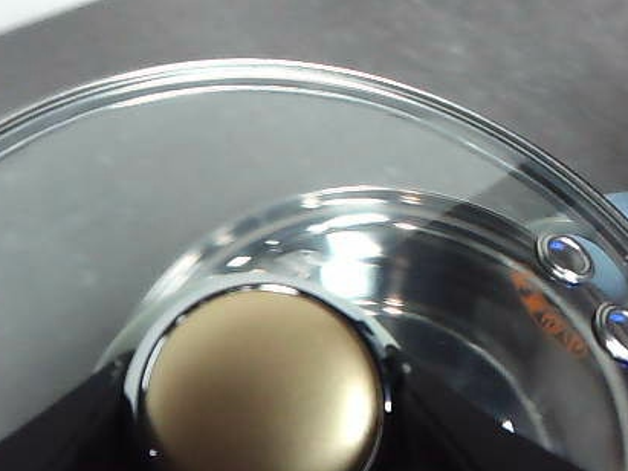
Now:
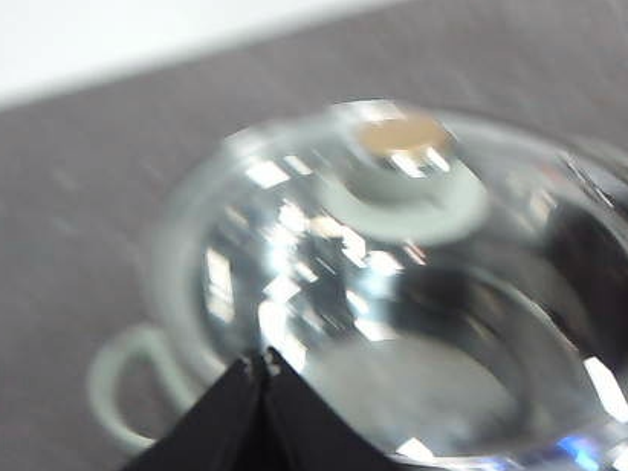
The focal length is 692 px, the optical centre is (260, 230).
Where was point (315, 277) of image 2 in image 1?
hidden
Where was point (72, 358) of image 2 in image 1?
hidden
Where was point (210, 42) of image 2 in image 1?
out of view
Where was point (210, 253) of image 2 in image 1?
hidden
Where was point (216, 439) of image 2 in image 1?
on the gripper
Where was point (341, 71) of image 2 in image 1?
[312, 6]
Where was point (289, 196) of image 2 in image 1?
hidden
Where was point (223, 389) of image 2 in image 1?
on the gripper
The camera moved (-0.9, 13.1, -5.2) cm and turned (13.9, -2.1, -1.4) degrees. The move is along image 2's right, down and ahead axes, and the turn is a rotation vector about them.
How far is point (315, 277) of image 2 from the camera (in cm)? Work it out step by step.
Match in image 1: hidden, so can't triangulate
Depth ≈ 42.1 cm
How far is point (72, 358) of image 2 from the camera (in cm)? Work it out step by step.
Match in image 1: hidden, so can't triangulate
Depth ≈ 47.4 cm
